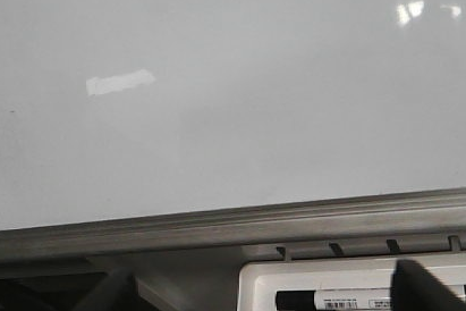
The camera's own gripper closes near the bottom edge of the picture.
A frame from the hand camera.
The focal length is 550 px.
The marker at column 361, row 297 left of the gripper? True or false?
False.
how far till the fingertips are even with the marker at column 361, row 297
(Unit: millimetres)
242
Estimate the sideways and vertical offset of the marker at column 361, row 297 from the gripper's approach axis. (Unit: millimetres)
74 right / 168 down
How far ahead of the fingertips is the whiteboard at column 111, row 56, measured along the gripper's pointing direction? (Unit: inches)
7.2
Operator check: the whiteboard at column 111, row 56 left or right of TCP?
left
